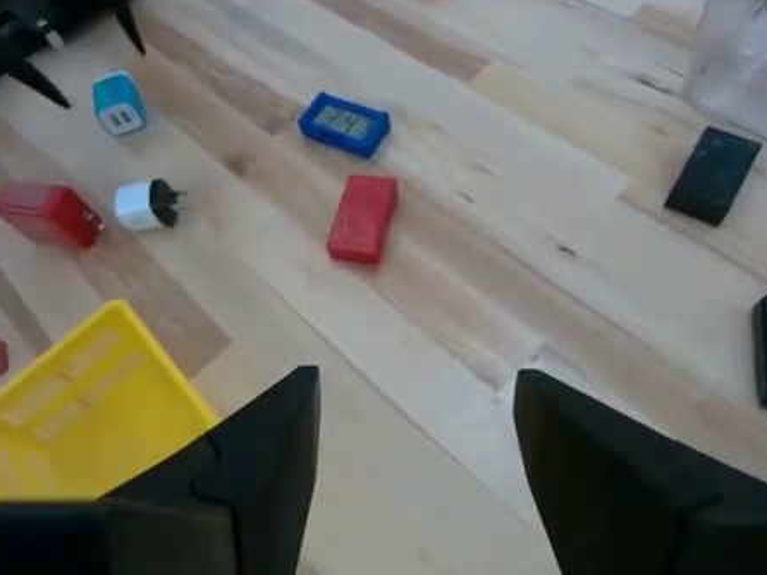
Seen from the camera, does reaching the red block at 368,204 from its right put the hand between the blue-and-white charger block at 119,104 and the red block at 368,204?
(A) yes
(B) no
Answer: B
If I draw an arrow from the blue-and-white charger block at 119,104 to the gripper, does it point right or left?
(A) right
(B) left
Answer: A
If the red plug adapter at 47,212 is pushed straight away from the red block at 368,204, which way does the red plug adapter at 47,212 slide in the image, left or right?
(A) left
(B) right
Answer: A
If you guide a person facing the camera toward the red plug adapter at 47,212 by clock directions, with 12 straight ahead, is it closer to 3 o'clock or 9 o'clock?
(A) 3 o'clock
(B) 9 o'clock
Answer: A
